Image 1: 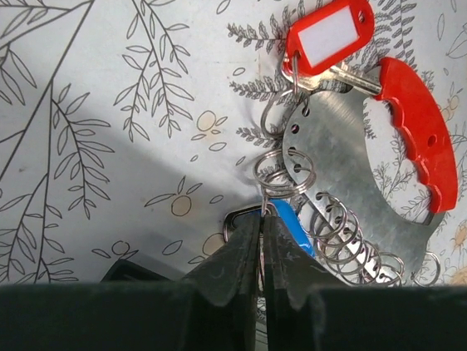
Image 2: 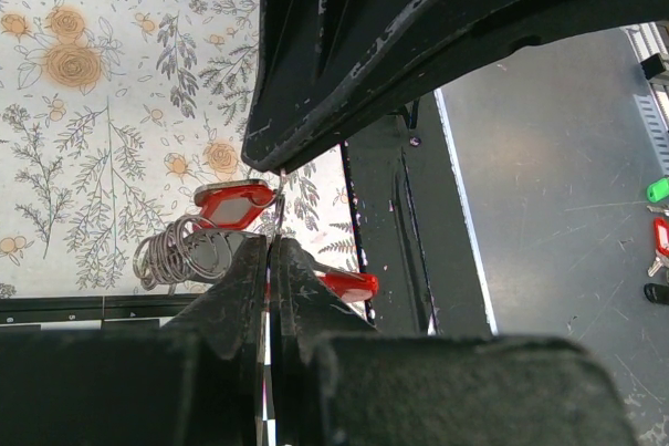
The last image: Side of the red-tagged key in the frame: left.
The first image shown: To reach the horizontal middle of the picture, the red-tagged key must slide left.
